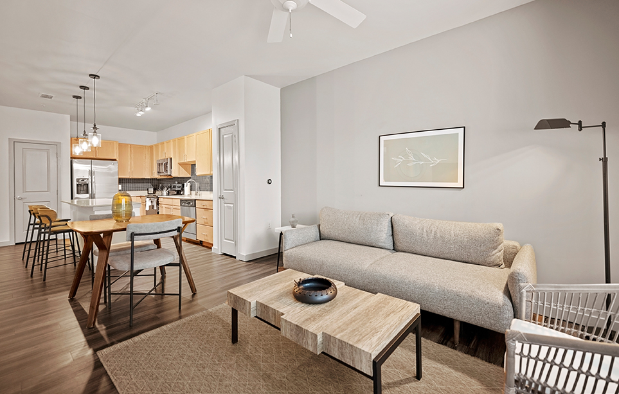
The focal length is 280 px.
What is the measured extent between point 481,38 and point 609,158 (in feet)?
4.89

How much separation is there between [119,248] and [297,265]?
5.82ft

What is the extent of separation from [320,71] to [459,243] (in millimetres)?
2858

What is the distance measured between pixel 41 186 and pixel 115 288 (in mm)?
4389

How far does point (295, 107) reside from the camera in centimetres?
438

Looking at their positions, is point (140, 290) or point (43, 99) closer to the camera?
point (140, 290)

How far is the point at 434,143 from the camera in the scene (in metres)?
2.99

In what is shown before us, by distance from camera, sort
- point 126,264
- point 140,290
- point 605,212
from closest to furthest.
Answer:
point 605,212 → point 126,264 → point 140,290

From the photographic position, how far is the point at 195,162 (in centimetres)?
621

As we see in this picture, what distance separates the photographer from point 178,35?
2943 millimetres

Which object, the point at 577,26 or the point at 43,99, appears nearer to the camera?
the point at 577,26

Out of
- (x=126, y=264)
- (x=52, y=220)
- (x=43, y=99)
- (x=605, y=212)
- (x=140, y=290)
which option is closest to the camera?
(x=605, y=212)

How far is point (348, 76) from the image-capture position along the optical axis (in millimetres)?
3717

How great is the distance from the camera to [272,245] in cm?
454

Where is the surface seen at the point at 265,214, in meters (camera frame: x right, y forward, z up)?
(-0.69, 4.40, -0.28)

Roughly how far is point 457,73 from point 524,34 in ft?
1.86

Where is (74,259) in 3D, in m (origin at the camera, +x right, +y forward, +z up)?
(-3.28, 3.94, -0.87)

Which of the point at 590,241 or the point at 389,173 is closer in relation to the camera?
the point at 590,241

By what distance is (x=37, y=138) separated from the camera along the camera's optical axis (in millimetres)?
5652

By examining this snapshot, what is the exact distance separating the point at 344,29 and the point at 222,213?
308 centimetres

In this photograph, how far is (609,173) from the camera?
2.15 metres

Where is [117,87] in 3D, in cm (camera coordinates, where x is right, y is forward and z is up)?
(-301, 443, 172)

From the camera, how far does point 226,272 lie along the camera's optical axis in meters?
3.60
